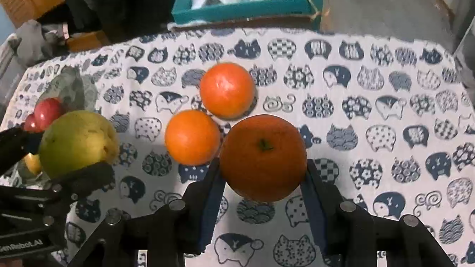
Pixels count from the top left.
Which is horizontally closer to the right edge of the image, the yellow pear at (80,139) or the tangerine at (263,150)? the tangerine
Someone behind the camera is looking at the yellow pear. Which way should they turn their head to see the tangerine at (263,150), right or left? right
